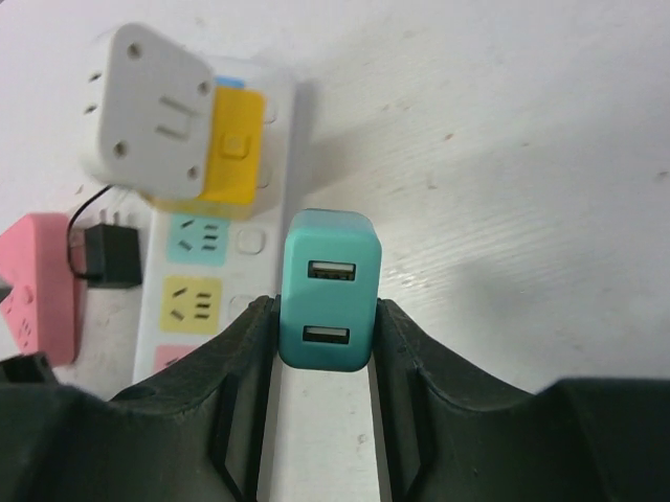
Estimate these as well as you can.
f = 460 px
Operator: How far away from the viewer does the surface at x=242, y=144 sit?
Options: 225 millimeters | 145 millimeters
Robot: 225 millimeters
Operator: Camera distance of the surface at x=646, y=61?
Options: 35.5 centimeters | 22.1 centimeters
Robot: 22.1 centimeters
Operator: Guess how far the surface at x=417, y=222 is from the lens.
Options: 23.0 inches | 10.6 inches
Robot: 10.6 inches
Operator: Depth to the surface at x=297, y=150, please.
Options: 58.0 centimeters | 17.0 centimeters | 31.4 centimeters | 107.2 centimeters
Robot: 31.4 centimeters
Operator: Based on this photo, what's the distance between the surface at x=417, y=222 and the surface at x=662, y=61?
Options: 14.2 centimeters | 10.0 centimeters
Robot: 14.2 centimeters
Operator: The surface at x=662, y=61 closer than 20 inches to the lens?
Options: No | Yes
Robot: Yes
